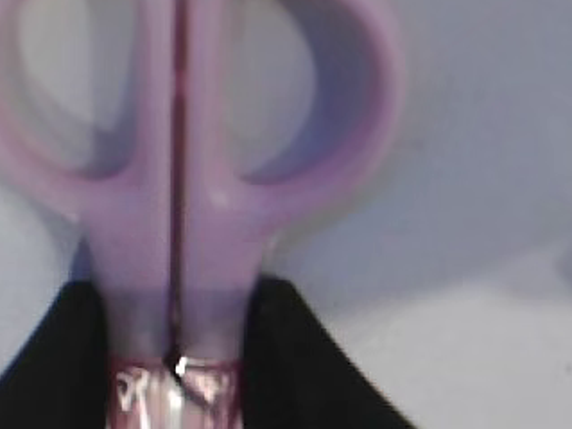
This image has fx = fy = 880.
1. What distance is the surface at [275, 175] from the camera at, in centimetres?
11.3 centimetres
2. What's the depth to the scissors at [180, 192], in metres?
0.110 metres
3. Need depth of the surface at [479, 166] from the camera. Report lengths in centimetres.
11.5 centimetres
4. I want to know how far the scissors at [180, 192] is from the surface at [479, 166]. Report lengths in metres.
0.038 metres
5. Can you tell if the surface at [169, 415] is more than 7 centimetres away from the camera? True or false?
true
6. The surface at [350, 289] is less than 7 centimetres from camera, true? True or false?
false
